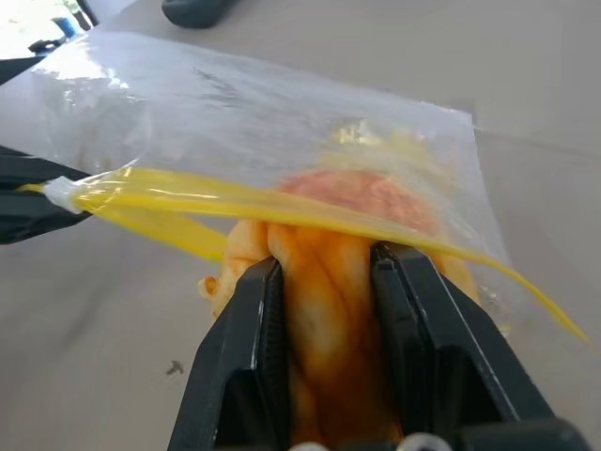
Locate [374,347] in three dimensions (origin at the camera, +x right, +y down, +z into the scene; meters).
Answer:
(0.016, 0.024, 0.074)

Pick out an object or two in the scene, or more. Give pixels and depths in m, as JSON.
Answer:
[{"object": "snack", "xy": [329, 283], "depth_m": 0.077}]

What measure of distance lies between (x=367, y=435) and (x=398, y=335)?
0.023 m

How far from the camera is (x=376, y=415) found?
0.233 feet

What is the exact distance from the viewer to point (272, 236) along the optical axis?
0.296 feet

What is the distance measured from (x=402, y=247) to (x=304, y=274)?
0.89 inches

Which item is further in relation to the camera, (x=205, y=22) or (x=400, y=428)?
(x=205, y=22)

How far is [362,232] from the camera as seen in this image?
0.082 metres

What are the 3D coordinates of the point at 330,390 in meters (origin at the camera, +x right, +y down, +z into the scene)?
(0.007, 0.032, 0.072)

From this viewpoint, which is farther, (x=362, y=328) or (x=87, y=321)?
(x=87, y=321)

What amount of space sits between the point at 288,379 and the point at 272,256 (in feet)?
0.091

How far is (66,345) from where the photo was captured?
7.76 inches

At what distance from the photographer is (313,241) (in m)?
0.084

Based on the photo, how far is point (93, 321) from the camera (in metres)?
0.202

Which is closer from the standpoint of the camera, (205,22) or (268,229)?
(268,229)

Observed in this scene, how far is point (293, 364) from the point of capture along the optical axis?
7.6 cm

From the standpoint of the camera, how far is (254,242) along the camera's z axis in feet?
0.313

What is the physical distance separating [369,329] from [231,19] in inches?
17.50
